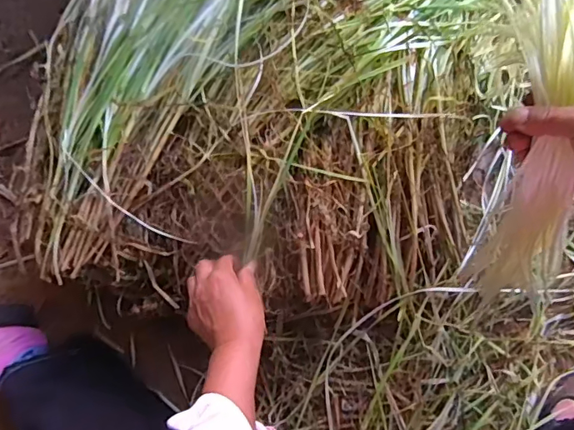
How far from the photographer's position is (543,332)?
0.624 metres

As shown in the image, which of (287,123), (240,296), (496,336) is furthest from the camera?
(496,336)

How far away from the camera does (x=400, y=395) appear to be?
62.1 cm

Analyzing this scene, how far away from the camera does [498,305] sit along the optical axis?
2.117ft

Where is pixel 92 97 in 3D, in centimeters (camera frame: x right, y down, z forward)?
(-22.1, -13.9, 59.1)

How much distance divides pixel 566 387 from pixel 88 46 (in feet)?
2.438

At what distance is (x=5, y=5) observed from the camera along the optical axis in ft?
3.094

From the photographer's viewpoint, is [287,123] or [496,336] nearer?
[287,123]

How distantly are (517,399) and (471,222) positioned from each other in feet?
0.795

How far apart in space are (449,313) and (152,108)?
0.468m

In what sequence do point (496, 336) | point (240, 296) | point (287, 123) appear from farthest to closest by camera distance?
point (496, 336)
point (287, 123)
point (240, 296)

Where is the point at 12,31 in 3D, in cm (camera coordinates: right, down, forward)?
(-48.3, -33.4, 93.0)

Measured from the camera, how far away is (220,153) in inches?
22.87

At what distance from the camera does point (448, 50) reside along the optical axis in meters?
0.561

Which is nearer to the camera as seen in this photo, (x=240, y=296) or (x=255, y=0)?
(x=240, y=296)

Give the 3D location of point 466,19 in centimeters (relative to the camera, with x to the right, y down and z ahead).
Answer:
(24.0, -25.8, 59.6)

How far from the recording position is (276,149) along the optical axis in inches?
22.29

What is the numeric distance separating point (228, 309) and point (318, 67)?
29.4cm

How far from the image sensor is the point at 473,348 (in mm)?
633

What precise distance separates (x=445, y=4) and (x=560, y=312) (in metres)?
0.440

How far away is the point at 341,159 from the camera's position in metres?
0.563

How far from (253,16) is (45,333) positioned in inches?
23.27

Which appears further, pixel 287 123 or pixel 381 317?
pixel 381 317
